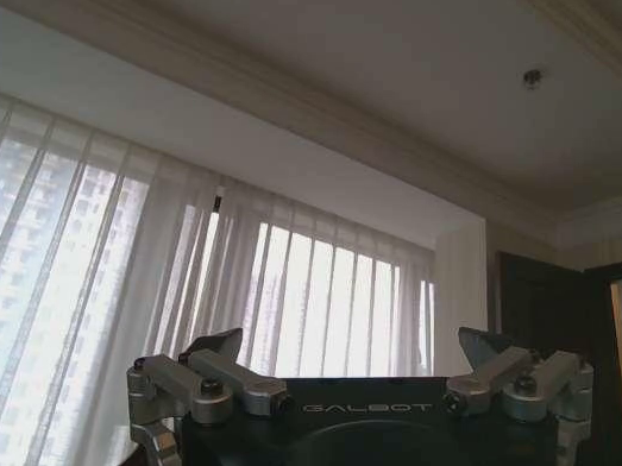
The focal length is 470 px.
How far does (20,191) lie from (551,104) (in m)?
2.501

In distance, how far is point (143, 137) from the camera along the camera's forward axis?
8.097ft

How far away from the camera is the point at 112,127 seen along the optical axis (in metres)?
2.422

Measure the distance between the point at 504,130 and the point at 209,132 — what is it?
144.6 centimetres

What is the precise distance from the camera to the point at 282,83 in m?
2.142

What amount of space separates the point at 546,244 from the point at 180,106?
7.625 feet

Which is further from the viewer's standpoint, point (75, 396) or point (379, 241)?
point (379, 241)

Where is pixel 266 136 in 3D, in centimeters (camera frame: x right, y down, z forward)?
(-20.6, -45.9, 221.9)

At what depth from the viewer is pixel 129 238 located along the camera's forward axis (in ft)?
8.219

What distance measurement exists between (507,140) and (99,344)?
2264 mm

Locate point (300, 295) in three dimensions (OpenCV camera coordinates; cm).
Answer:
(-6.5, 39.2, 297.1)

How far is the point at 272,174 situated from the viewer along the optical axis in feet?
8.623

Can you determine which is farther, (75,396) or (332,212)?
(332,212)

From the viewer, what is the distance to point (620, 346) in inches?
92.86

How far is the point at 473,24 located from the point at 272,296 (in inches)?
72.87

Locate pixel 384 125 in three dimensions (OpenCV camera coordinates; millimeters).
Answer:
(379, -552, 2381)

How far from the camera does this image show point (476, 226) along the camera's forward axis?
8.934 ft

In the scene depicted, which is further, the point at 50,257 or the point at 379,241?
the point at 379,241

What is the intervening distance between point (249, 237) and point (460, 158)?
1331 mm

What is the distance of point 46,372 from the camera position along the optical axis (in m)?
2.164

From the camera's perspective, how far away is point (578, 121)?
210.1cm
